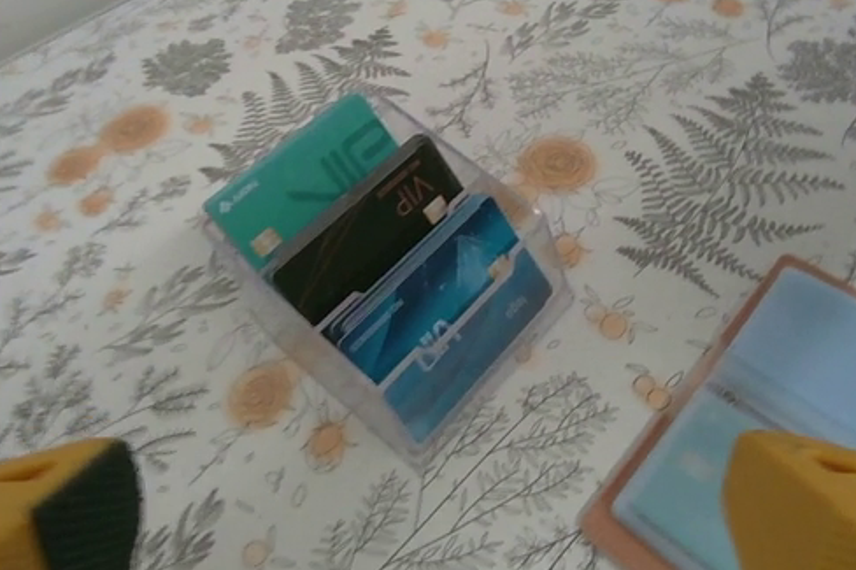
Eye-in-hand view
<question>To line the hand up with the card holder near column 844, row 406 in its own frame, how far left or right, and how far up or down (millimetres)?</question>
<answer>right 161 millimetres and down 108 millimetres</answer>
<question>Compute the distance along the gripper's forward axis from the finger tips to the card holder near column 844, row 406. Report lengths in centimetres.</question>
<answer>14 centimetres</answer>
